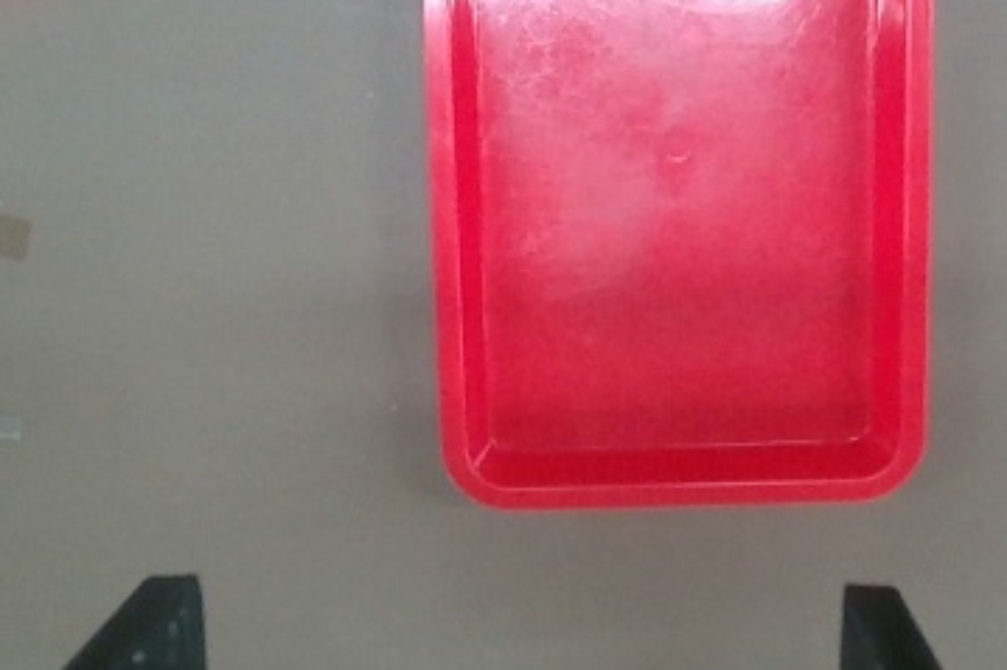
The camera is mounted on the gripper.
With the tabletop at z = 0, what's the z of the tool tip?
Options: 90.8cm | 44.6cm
44.6cm
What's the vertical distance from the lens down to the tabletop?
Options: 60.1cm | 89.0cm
60.1cm
